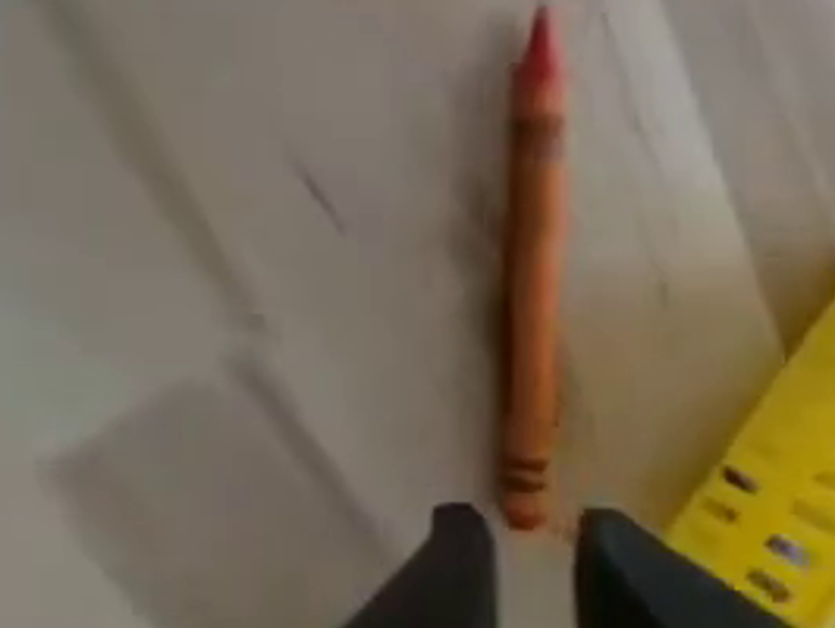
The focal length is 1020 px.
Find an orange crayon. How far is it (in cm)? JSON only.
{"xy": [535, 224], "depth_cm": 18.1}
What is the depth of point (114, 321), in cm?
16.0
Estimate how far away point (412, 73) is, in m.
0.169
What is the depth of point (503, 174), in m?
0.179
